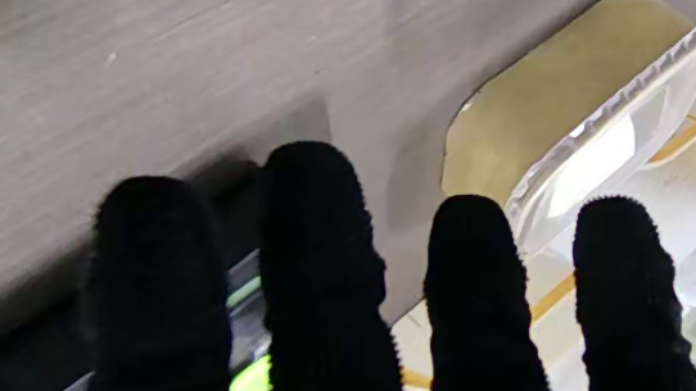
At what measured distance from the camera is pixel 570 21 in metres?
0.366

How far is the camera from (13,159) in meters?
0.181

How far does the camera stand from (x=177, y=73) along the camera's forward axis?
197mm

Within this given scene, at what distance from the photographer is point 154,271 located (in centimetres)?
8.8

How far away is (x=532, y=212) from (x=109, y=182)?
0.207m

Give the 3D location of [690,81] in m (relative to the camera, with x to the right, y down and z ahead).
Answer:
(0.202, -0.068, 0.388)

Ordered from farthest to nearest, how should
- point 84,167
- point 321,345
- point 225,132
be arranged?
point 225,132 > point 84,167 > point 321,345

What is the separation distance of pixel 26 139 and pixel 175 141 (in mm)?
44

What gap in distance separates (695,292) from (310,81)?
15.76 inches

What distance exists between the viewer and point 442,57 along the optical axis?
29.2 centimetres

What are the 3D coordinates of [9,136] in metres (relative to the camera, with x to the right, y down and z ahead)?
(-0.074, -0.013, 0.175)

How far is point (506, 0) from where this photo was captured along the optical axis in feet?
0.981

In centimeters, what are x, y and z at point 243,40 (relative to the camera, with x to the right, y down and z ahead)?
(-2.8, -4.3, 20.4)

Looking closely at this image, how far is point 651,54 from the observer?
1.119ft

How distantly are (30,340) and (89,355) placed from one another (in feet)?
0.072

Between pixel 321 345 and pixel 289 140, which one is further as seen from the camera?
pixel 289 140

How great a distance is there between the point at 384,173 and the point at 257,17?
0.149 m

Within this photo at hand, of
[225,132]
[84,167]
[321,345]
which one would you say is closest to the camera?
[321,345]

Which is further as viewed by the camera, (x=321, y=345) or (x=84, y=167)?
(x=84, y=167)

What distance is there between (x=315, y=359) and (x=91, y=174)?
131 millimetres

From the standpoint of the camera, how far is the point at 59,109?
17.9 centimetres

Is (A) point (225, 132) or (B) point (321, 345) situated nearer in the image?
(B) point (321, 345)

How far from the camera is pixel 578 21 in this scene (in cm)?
36.1
